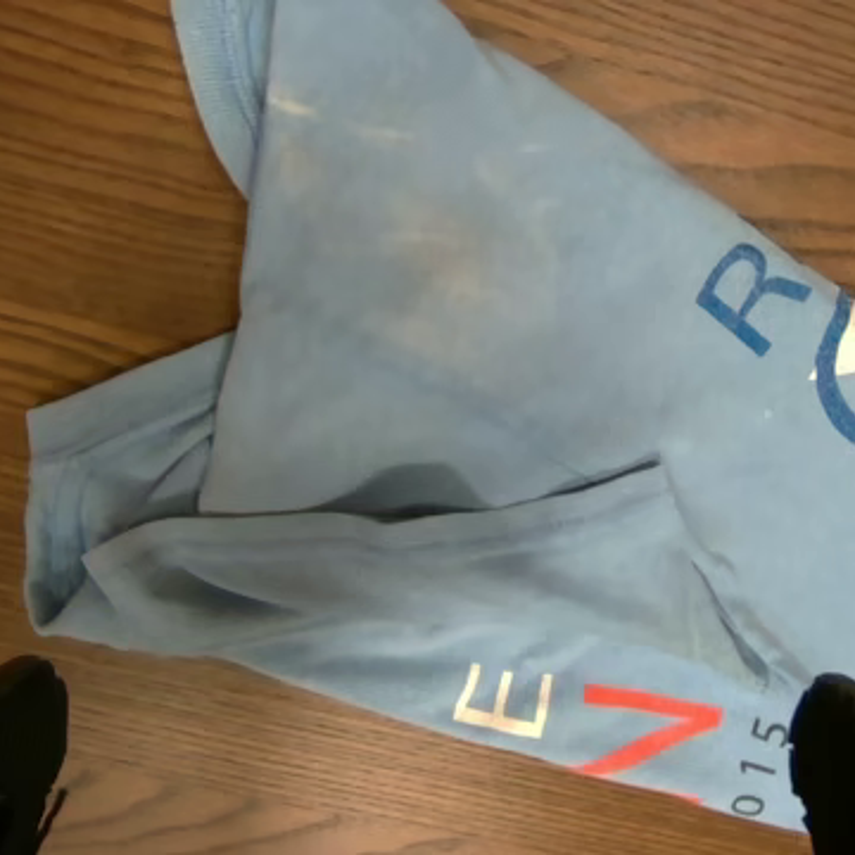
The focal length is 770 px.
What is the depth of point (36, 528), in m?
0.253
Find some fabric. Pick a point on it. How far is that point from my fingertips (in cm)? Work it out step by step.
Where the fingertips would meet: pixel (427, 702), depth ≈ 9.5 cm
Fabric: pixel (540, 355), depth ≈ 25.8 cm
Ahead = object depth - fingertip depth = 25.8 - 9.5 = 16.3 cm
Right of the fingertips ≈ 3.6 cm
Down from the fingertips ≈ -5.8 cm
Straight-line distance = √(ahead² + right² + down²) = √(16.3² + 3.6² + (-5.8)²) = 17.7 cm
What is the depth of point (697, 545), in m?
0.258
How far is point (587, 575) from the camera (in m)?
0.257
